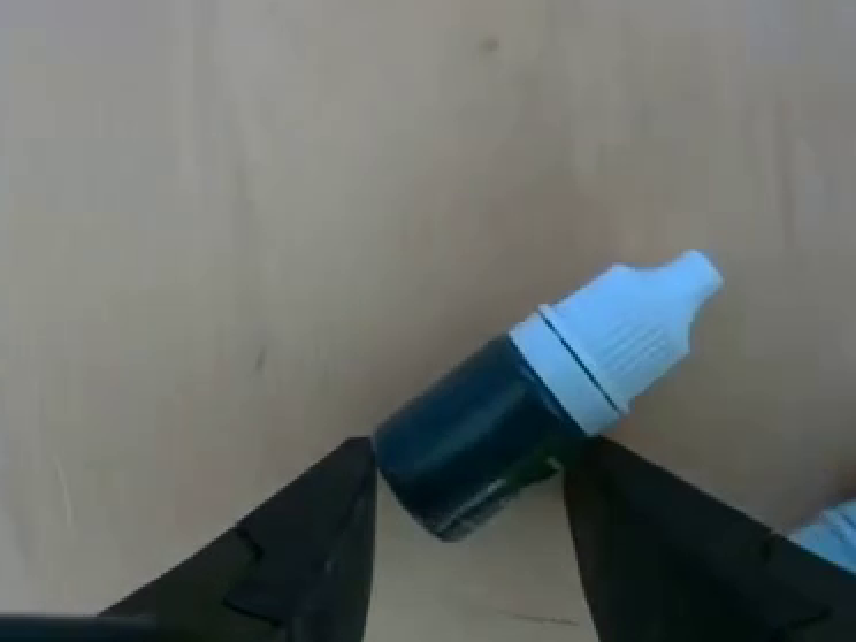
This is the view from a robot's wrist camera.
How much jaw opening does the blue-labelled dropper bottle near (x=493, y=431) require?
1.5 cm.
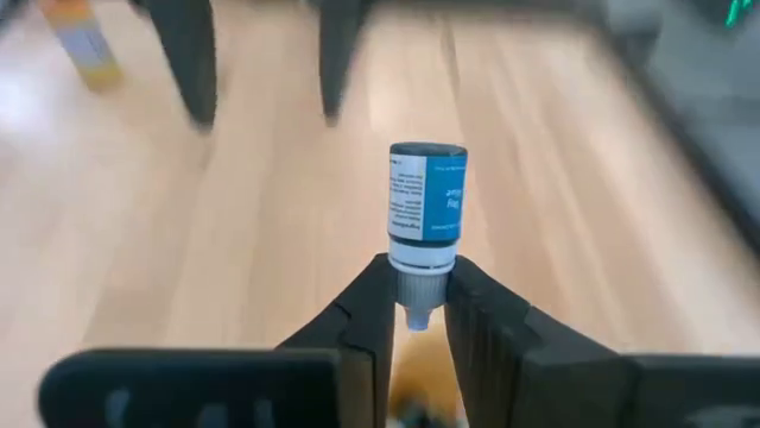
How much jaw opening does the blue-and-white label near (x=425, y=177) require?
1.8 cm.
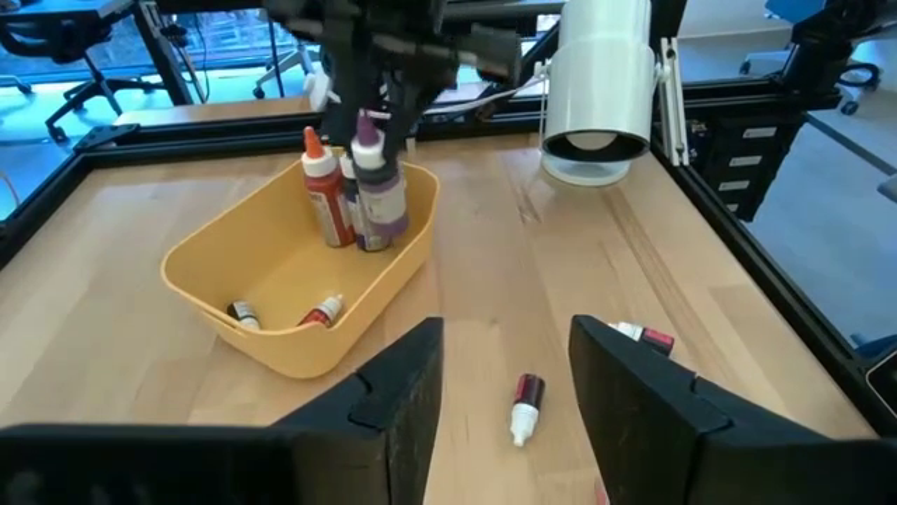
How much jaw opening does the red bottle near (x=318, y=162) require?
3.1 cm.
